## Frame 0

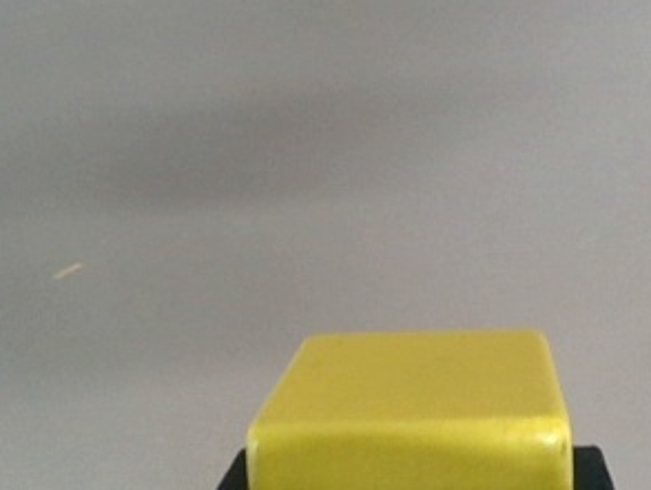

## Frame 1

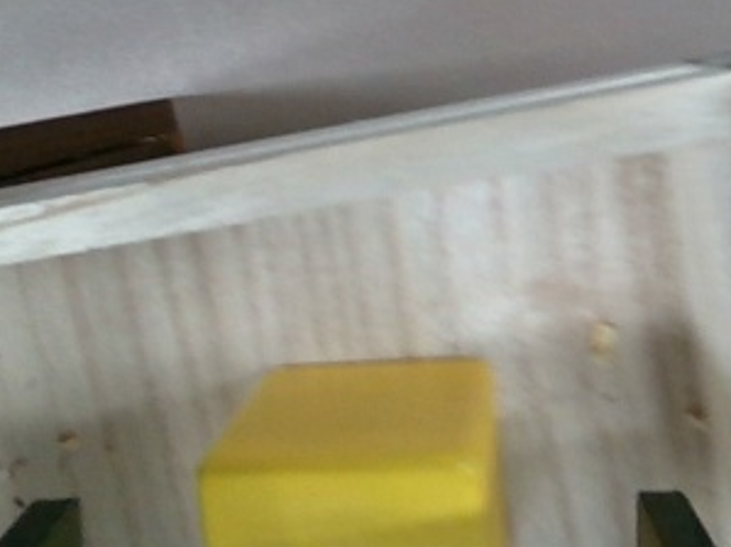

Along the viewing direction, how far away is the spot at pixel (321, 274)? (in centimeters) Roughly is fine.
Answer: 20 cm
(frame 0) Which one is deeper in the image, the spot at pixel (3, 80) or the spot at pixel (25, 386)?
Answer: the spot at pixel (25, 386)
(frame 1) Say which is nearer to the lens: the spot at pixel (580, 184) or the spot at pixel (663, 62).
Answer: the spot at pixel (580, 184)
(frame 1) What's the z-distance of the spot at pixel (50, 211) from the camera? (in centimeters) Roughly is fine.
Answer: 16 cm
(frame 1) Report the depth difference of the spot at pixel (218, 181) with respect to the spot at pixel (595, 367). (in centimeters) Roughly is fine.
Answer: -4 cm
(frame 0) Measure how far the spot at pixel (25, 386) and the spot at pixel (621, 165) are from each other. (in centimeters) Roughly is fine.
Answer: 40 cm
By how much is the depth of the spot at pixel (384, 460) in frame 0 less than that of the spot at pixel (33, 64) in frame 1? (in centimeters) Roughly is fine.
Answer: 19 cm
